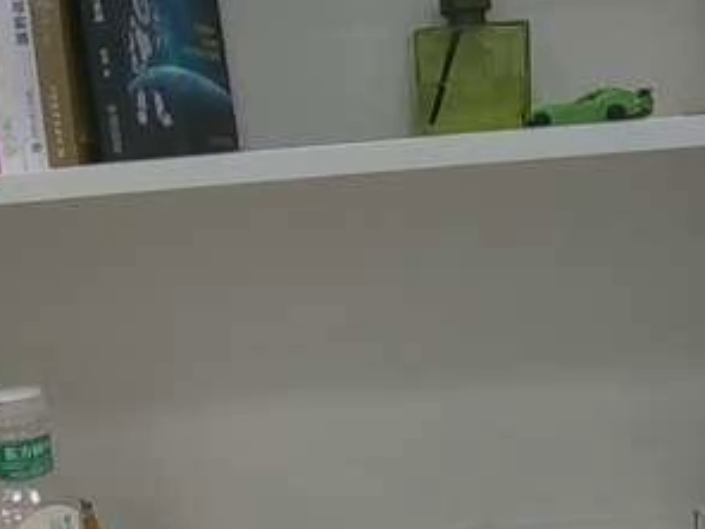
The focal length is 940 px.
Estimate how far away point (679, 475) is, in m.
0.841
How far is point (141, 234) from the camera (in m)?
0.805
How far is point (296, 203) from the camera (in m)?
0.798
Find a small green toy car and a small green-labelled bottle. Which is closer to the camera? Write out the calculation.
Small green toy car: at (601, 106), depth: about 59.1 cm
Small green-labelled bottle: at (470, 58), depth: about 73.3 cm
Depths: 59.1 < 73.3
Closer to the camera: small green toy car
